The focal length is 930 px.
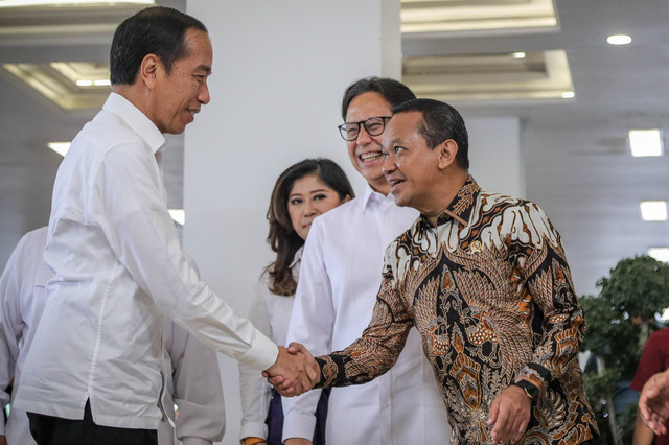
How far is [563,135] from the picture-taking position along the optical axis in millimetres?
8898

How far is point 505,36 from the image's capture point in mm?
6105

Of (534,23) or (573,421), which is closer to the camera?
(573,421)

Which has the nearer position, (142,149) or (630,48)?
(142,149)

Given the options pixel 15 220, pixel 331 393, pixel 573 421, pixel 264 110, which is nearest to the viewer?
pixel 573 421

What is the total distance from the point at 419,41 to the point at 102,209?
4.52 metres

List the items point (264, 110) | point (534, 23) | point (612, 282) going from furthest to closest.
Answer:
point (534, 23)
point (612, 282)
point (264, 110)

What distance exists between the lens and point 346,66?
3637 mm

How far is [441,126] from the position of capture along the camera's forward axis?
2354mm

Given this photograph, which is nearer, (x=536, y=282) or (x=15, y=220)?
(x=536, y=282)

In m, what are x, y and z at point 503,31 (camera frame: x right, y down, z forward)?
(1.11, -1.25, 6.08)

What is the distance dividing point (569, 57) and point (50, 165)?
5.86 meters

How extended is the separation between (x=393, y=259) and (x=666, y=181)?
353 inches

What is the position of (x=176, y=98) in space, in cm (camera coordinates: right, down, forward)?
(-39, -30, 228)

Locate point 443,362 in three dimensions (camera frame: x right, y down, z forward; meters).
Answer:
(0.25, 0.33, 2.16)

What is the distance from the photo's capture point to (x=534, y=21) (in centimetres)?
604

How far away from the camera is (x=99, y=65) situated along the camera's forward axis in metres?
7.18

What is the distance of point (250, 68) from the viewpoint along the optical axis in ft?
12.1

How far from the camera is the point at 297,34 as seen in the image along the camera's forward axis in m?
3.70

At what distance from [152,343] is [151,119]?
55 cm

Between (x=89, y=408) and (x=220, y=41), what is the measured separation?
208 cm

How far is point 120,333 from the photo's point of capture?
6.59 ft

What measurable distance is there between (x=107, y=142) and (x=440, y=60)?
560cm
